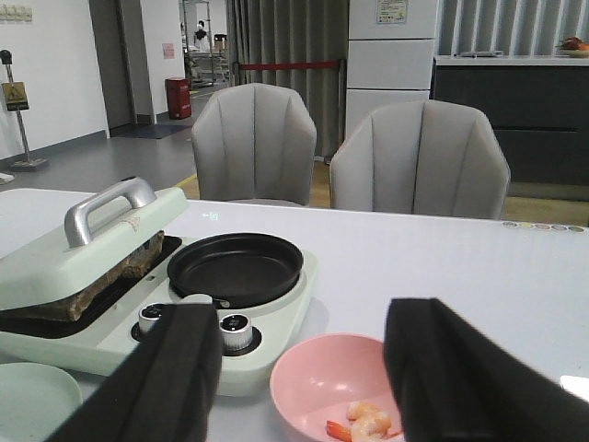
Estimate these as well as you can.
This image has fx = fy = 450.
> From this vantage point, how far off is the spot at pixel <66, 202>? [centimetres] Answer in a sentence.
In camera coordinates, the spot at pixel <66, 202> has a depth of 99.8 cm.
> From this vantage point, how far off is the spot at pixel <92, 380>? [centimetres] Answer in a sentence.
In camera coordinates, the spot at pixel <92, 380> has a depth of 47.2 cm.
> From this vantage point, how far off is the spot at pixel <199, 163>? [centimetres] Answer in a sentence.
In camera coordinates, the spot at pixel <199, 163> has a depth of 175.3 cm.
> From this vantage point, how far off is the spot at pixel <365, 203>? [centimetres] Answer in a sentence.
In camera coordinates, the spot at pixel <365, 203> has a depth of 133.3 cm.
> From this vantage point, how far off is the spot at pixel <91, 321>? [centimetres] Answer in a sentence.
In camera coordinates, the spot at pixel <91, 321> has a depth of 47.2 cm.
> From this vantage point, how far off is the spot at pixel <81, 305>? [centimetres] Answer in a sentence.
In camera coordinates, the spot at pixel <81, 305> has a depth of 47.0 cm.
